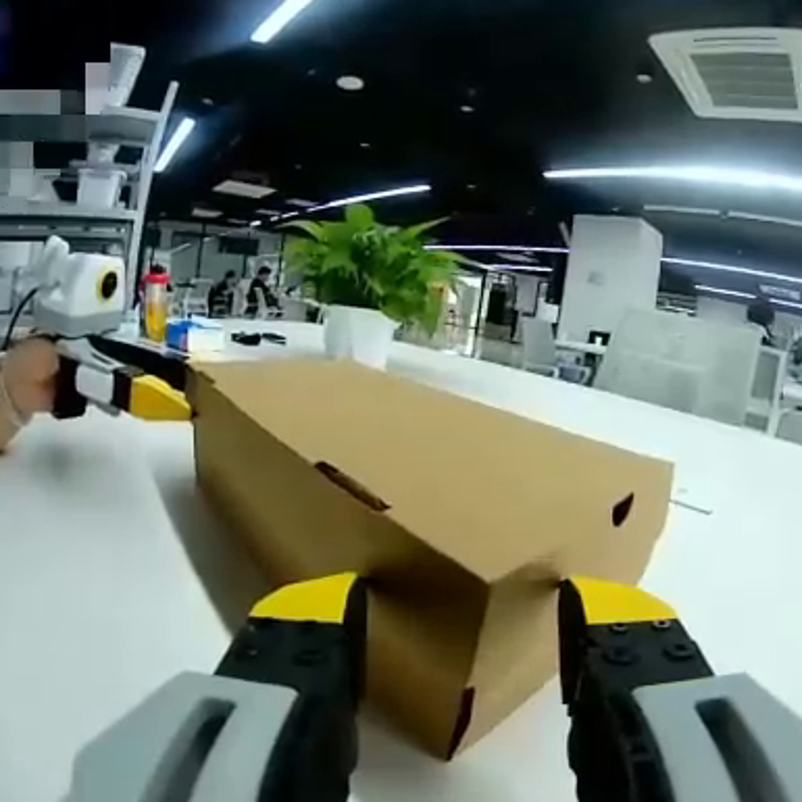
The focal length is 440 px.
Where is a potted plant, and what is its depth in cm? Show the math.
Pixel: (376, 276)
Endpoints: (320, 301), (439, 250)
Apparent size = sqrt((439 - 320)^2 + (301 - 250)^2) = 129 px
Actual size: about 25.5 cm
Depth = focal length * actual size / apparent size = 440 * 25.5 / 129 = 87.0 cm
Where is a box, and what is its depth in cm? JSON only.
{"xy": [463, 505], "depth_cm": 13.2}
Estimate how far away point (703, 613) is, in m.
0.211
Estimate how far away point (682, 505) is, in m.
0.385
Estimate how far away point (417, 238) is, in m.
0.839
